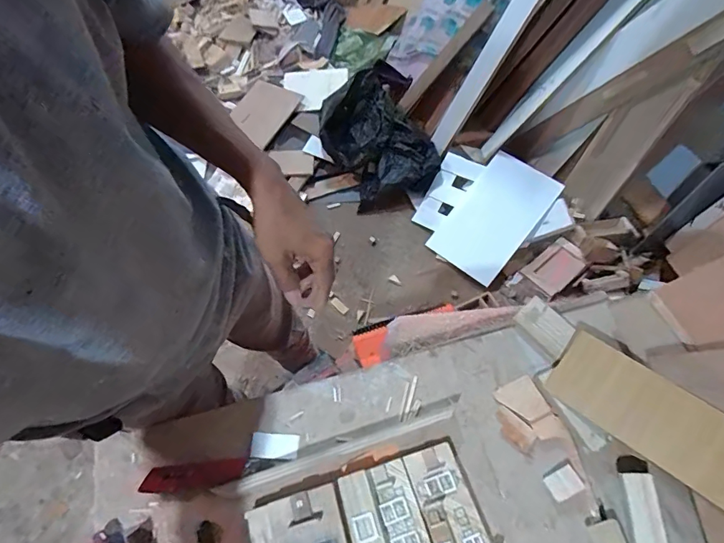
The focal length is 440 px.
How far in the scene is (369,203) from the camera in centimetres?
168.8

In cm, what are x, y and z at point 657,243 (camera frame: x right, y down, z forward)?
(100.4, -9.6, 149.3)

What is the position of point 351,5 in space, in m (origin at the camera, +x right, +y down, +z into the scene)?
(-0.062, -1.510, 2.499)

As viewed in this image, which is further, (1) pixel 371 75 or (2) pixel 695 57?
(1) pixel 371 75

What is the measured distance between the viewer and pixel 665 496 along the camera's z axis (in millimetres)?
563

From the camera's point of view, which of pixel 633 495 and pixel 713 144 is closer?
pixel 633 495

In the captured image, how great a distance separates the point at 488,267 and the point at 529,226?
210 millimetres

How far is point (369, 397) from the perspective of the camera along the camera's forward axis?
631 millimetres

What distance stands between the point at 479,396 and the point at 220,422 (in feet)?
1.216

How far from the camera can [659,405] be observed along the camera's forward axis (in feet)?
1.885

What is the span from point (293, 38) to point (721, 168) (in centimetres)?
173.8

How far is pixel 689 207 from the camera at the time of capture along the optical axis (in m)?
1.399

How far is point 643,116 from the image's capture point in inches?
55.95

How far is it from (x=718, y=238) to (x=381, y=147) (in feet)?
3.703

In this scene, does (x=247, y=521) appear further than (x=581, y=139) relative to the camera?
No

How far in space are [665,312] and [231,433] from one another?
0.646 metres

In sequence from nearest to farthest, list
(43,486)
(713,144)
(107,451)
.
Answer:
1. (107,451)
2. (43,486)
3. (713,144)

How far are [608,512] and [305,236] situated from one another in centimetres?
51.8

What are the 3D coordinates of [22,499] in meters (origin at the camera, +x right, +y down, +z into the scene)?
(-0.920, 0.619, 1.192)

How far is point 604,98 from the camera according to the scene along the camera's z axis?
1.496 meters

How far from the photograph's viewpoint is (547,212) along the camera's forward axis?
1.542 metres

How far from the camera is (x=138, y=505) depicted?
0.571 metres

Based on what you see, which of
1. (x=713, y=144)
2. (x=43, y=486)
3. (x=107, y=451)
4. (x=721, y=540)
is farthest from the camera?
(x=713, y=144)
